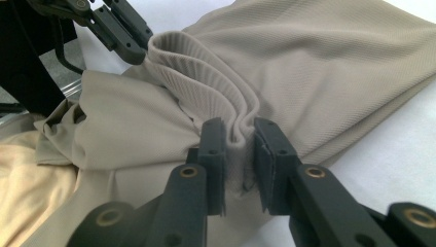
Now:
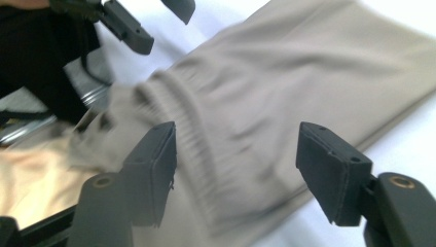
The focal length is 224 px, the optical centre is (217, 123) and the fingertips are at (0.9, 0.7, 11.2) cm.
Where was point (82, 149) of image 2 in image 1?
[52, 145]
